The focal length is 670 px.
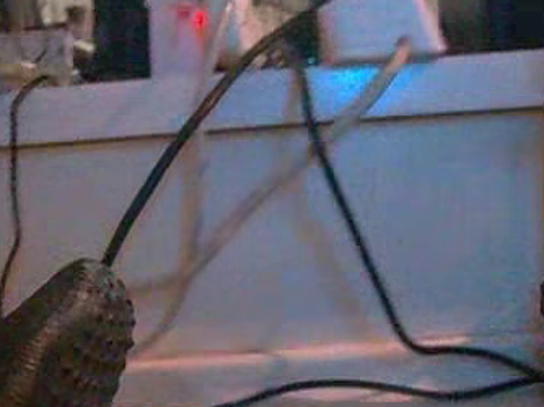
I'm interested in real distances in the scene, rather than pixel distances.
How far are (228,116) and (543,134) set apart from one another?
0.212m

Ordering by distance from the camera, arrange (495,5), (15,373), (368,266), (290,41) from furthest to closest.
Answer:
(495,5), (290,41), (368,266), (15,373)

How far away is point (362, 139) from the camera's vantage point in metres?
0.447

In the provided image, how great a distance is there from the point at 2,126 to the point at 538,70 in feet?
1.150

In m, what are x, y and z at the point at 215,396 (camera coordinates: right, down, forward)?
(-0.041, 0.139, 0.467)

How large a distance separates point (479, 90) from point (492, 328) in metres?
0.169

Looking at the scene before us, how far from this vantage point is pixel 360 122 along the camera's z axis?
17.58 inches

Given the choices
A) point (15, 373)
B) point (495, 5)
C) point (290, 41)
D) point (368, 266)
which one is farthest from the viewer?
point (495, 5)

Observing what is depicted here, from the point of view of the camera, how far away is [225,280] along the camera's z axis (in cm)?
46.7

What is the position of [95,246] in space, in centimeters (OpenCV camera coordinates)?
(-12.2, 3.0, 45.5)

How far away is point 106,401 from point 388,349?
0.399 meters

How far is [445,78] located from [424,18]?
0.146ft

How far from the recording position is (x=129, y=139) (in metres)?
0.447

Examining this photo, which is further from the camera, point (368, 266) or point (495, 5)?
point (495, 5)

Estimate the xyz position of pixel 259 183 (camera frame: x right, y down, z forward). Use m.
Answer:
(-0.008, -0.013, 0.450)

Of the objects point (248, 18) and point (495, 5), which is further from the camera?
point (495, 5)

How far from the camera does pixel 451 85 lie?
1.408 ft

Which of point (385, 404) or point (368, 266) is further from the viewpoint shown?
point (385, 404)

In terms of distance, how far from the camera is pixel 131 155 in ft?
1.474

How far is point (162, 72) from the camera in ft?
1.618

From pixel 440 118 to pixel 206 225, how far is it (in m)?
0.175

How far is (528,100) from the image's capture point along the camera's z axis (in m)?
0.429

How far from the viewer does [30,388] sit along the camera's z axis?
0.226ft
